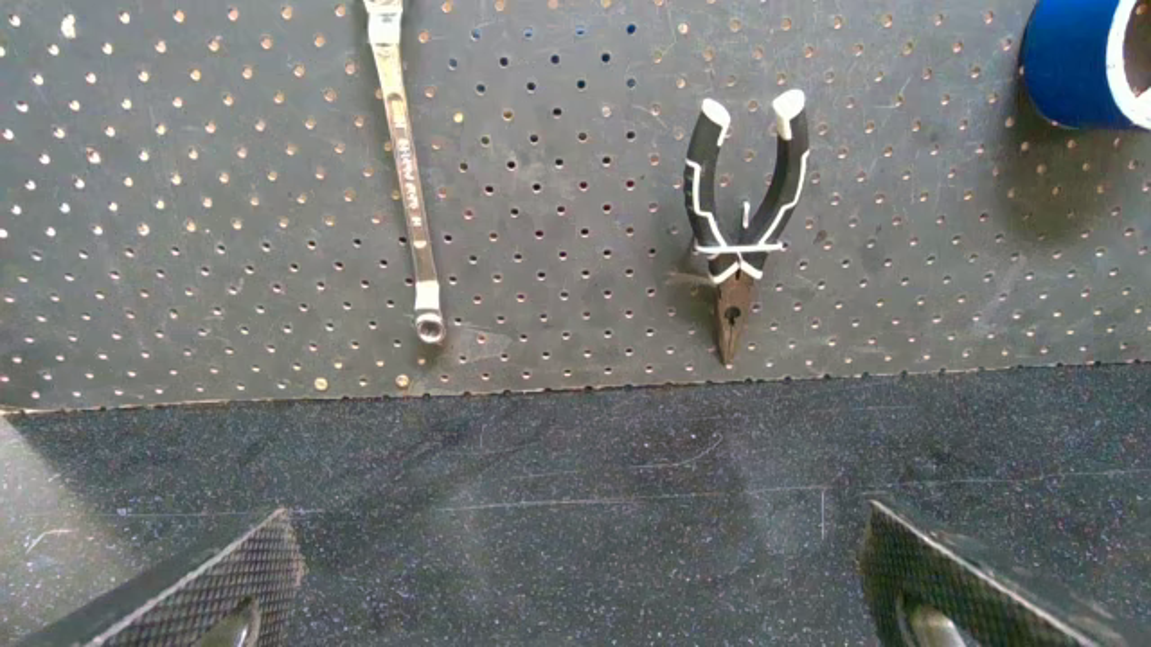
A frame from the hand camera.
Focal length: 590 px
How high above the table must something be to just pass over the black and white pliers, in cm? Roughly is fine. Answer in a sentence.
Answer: It reaches 17 cm.
